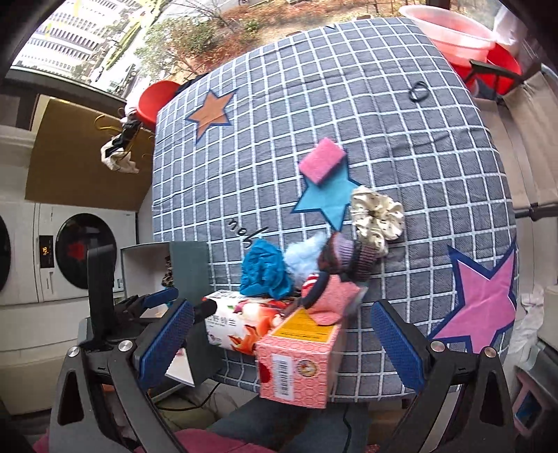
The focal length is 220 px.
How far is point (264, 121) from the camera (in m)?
0.363
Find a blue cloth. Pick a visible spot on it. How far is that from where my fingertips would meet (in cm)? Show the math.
Where the fingertips would meet: at (283, 296), depth ~ 12.9 cm
Blue cloth: at (264, 273), depth ~ 30.8 cm
Ahead = object depth - fingertip depth = 30.8 - 12.9 = 17.9 cm
Right of the fingertips ~ -2.6 cm
Down from the fingertips ~ 1.5 cm
Straight-line distance = sqrt(ahead**2 + right**2 + down**2) = sqrt(17.9**2 + (-2.6)**2 + 1.5**2) = 18.1 cm
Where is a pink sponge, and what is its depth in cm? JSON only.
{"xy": [318, 164], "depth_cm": 30.6}
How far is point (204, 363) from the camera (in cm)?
34.6
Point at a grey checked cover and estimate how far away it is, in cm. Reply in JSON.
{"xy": [340, 82], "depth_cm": 30.6}
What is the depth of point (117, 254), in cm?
115.8
